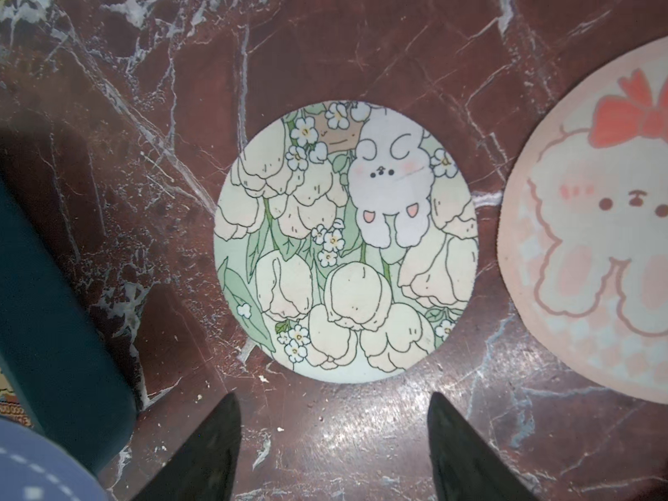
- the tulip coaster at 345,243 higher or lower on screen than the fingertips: Higher.
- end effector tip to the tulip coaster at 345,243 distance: 10.8 centimeters.
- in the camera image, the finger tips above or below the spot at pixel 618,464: Above.
